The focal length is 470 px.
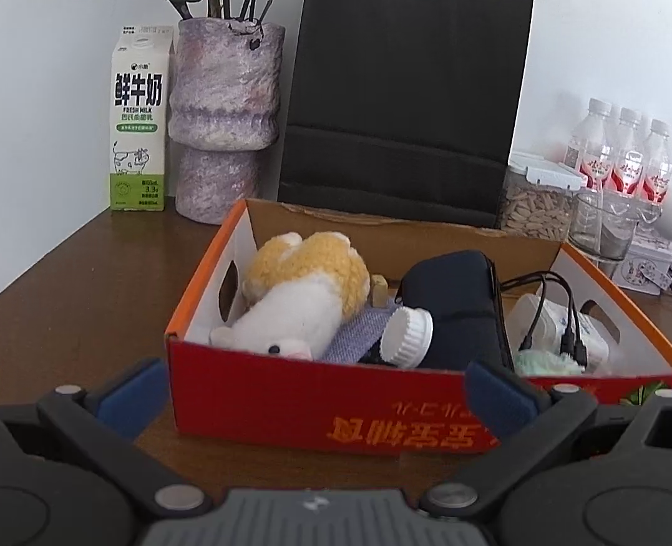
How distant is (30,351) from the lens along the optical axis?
28.6 cm

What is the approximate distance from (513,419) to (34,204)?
0.79 meters

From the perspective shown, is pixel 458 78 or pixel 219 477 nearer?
pixel 219 477

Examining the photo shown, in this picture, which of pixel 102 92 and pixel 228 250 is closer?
pixel 228 250

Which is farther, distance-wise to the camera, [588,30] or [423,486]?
[588,30]

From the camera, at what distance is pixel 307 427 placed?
244 mm

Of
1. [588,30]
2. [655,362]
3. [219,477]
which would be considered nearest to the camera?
[219,477]

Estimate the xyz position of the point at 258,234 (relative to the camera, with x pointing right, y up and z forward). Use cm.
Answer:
(-7.3, 3.6, 43.5)

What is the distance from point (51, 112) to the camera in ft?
1.93

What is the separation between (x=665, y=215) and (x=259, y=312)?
642mm

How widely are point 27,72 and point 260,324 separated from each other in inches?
24.49

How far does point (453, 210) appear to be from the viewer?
526 mm

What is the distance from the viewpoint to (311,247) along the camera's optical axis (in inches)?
11.87

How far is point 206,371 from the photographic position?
0.737ft

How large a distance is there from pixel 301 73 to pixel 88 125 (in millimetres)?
356

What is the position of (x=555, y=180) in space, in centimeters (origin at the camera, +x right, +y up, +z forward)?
(26.1, 10.7, 50.2)

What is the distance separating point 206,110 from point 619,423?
48.3cm

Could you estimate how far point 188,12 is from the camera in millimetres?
443

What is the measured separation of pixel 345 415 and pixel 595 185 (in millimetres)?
508

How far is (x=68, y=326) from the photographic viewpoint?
1.056 ft

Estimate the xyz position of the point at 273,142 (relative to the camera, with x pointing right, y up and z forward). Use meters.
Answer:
(-0.073, 0.153, 0.529)

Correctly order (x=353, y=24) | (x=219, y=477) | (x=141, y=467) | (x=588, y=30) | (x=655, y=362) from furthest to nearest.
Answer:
(x=588, y=30) > (x=353, y=24) > (x=655, y=362) > (x=219, y=477) > (x=141, y=467)

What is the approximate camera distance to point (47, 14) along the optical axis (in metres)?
0.52
